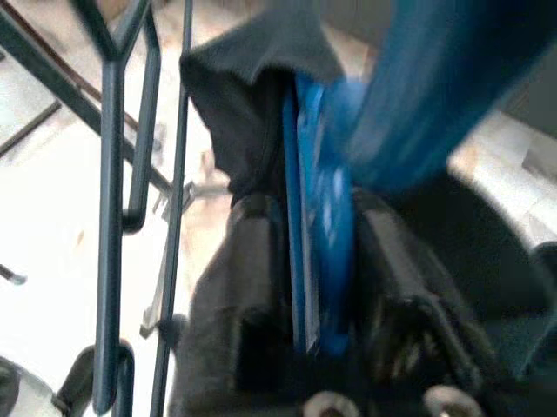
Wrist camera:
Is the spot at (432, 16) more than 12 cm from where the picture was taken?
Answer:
no
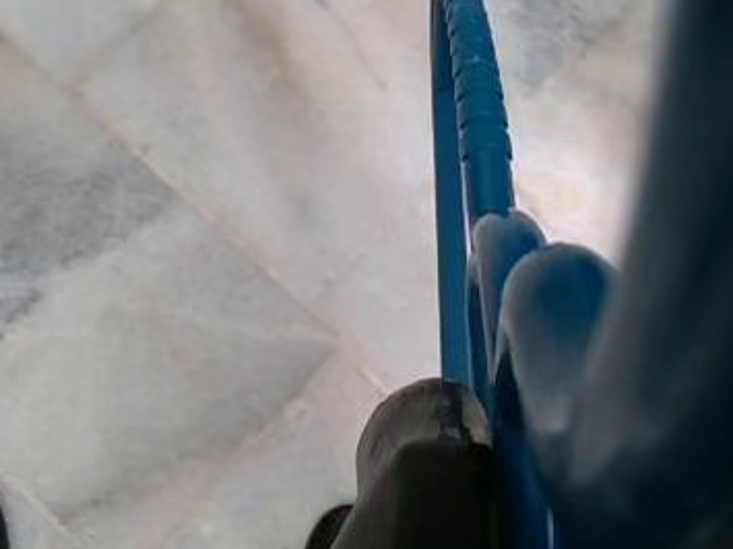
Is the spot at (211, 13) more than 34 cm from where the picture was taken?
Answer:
yes
